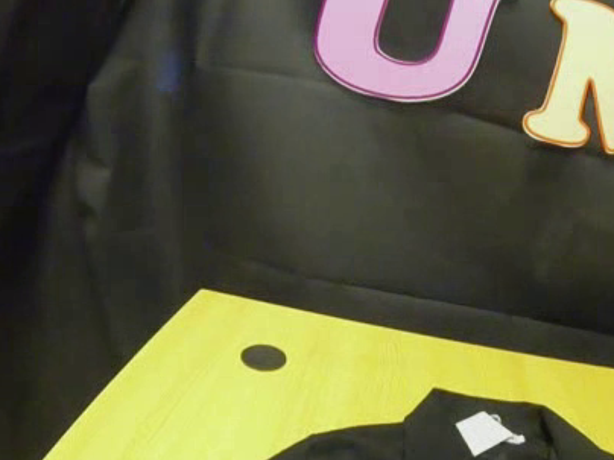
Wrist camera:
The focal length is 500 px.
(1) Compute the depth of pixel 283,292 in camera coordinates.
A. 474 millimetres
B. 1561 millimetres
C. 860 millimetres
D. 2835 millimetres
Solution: C
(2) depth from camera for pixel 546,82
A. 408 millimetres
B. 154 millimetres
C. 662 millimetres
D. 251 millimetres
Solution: C
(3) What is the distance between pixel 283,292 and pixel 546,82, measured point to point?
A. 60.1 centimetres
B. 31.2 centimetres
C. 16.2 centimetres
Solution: A
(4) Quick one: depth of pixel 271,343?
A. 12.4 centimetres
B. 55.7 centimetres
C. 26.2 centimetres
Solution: B
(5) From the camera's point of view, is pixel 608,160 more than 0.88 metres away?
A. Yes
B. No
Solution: B
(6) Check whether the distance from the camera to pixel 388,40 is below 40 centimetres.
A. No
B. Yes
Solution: A
